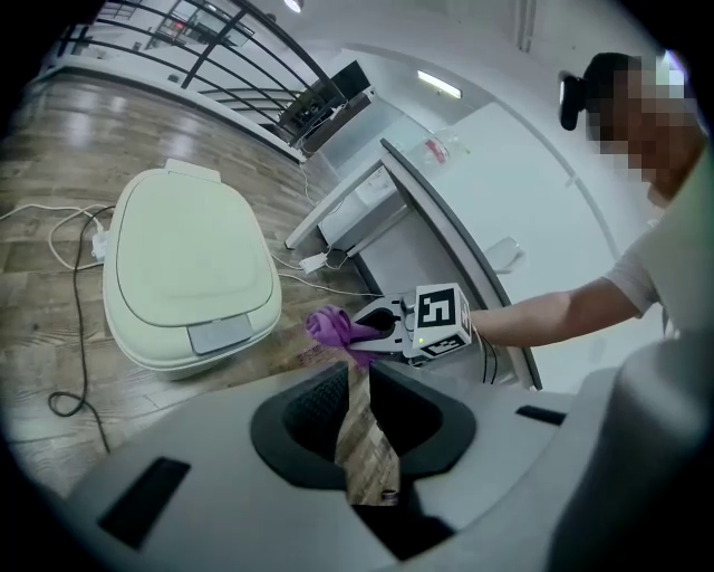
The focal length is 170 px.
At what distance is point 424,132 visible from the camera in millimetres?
2828

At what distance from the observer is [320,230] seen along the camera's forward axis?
1.344m

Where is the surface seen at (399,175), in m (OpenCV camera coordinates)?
(0.174, -0.420, 0.609)

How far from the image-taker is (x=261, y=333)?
7.04 inches

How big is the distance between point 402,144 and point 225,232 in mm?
4266

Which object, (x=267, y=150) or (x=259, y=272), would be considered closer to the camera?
(x=259, y=272)

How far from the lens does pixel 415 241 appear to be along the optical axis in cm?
129.1

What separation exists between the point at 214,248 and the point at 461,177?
1.467 m

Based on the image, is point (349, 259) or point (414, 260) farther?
point (349, 259)

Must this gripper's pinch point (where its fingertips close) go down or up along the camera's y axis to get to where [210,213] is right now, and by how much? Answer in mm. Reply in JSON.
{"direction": "up", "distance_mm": 142}

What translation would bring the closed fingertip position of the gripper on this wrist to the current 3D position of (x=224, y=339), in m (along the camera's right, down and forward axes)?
(-0.133, 0.003, 0.022)

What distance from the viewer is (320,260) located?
3.413 feet

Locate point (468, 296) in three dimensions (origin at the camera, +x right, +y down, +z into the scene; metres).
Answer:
(0.826, 0.122, 1.124)

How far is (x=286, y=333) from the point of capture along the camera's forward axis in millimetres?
624

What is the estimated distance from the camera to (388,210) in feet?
4.074

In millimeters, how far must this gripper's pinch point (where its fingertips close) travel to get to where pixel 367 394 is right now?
849

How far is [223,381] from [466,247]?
0.865 metres

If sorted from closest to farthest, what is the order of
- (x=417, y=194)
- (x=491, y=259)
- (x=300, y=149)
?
1. (x=417, y=194)
2. (x=491, y=259)
3. (x=300, y=149)

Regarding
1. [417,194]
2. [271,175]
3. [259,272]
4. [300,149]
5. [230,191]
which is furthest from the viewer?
[300,149]

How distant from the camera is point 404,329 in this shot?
0.245 m

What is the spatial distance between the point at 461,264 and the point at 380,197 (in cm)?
78.4

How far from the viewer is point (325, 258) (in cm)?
103.5

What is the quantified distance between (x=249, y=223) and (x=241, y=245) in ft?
0.170

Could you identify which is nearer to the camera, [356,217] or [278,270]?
[278,270]

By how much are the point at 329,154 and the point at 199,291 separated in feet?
16.420

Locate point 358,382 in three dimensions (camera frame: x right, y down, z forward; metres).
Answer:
(0.009, 0.515, 0.774)

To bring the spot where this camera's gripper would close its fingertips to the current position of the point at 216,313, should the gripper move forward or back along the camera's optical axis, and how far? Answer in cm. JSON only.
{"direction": "forward", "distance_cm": 2.5}
